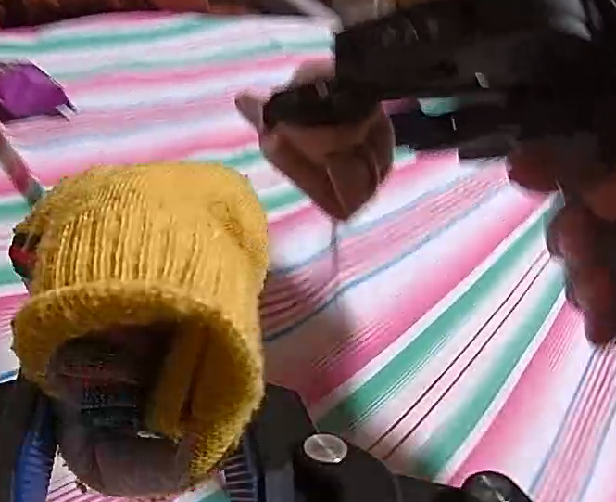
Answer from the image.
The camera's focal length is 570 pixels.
Question: Figure out whether the spot at pixel [459, 351] or the spot at pixel [433, 130] is nearer the camera. Tell me briefly.
Answer: Looks like the spot at pixel [433, 130].

Question: Estimate how far the spot at pixel [459, 351] lies from the spot at pixel [394, 49] in the physical scene. [millimeters] Tell me briefly.
Answer: That's roughly 196 mm.

Question: Tell me how far into the scene the spot at pixel [214, 252] sits, measured from the camera. [millimeters] Tell me briefly.
Answer: That's 88 mm.

Question: i need the depth for the spot at pixel [394, 49]
[millimeters] Tell me briefly.
Answer: It's 170 mm away.

Question: How far is the spot at pixel [214, 252] away from the spot at pixel [516, 405]? [millimeters] Tell me briefly.
Answer: Straight line: 263 mm.

Question: Give the depth of the spot at pixel [56, 57] relative to the camera. [millimeters] Tell me briefly.
Answer: 387 mm or so.

Question: Compute the norm of the vector from the spot at pixel [433, 130] to the spot at pixel [417, 347]. [millimeters] Tell me briefly.
Answer: It comes to 116 mm.

